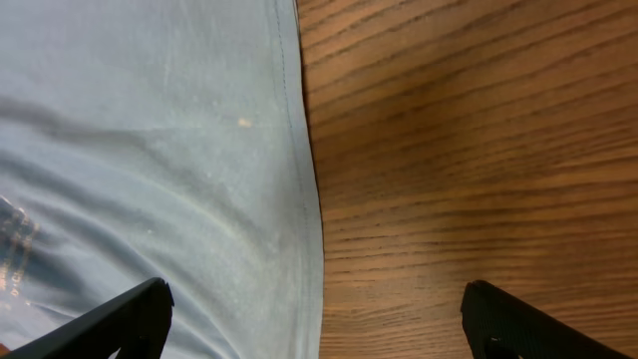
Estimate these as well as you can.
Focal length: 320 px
Relative to the gripper, the fabric located at (158, 187) is on the left.
The approach-axis offset between the TCP and the fabric located at (158, 187) is 12 cm.
